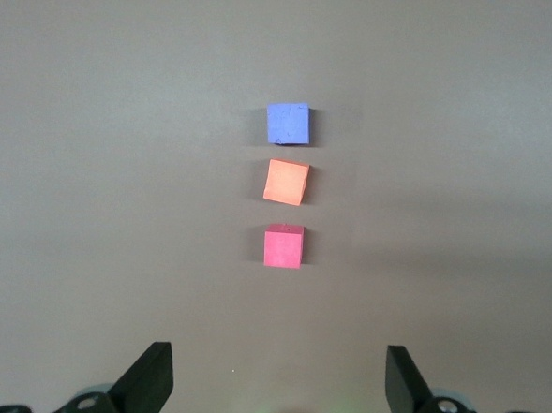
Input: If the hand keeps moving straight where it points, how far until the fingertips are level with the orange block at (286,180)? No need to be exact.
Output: approximately 0.42 m
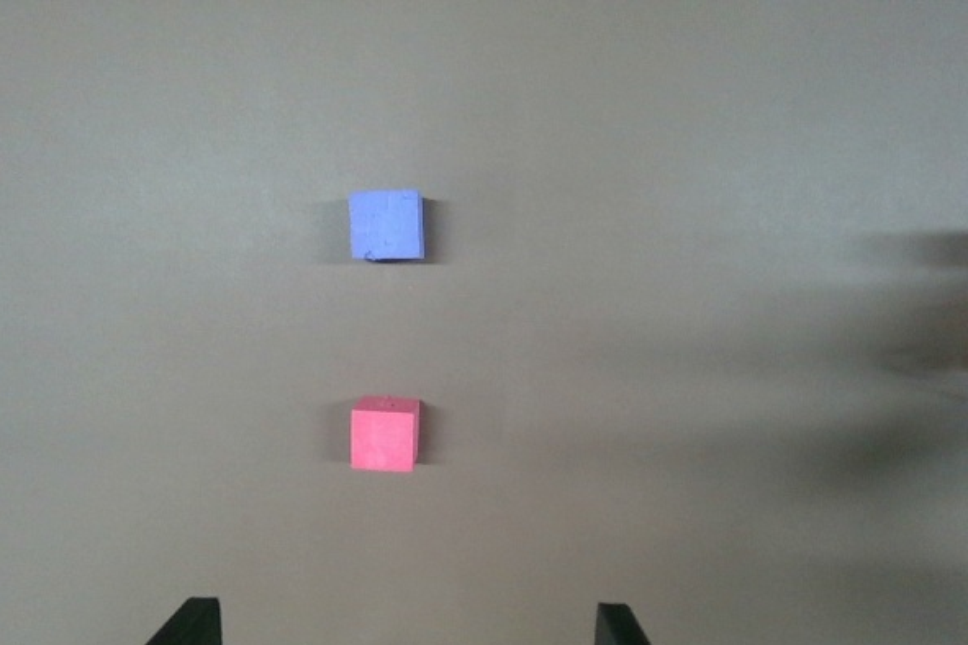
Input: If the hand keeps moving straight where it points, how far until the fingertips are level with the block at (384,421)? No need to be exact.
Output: approximately 0.44 m
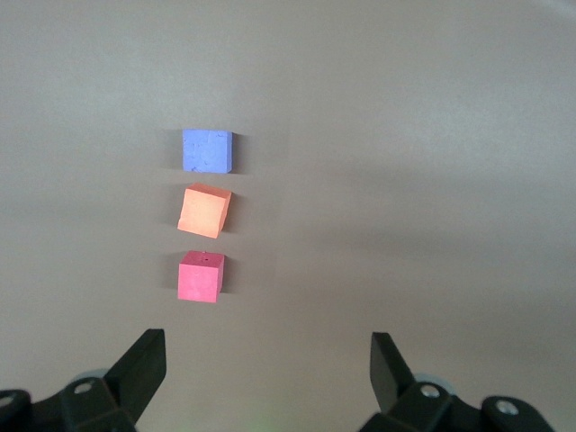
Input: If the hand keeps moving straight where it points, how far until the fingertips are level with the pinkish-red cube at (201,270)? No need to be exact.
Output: approximately 0.36 m
